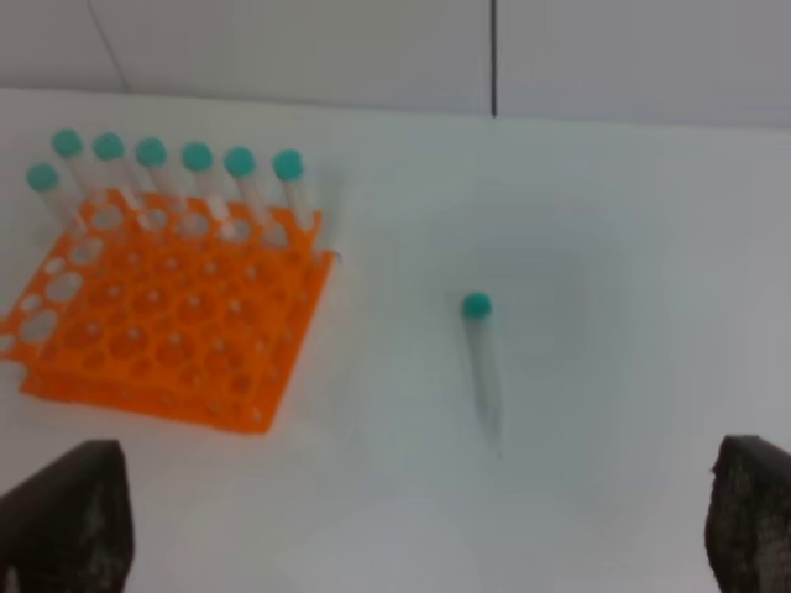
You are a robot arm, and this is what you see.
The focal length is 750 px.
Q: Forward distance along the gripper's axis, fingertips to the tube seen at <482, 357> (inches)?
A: 15.3 in
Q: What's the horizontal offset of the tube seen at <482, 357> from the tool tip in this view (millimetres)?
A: Right by 71 mm
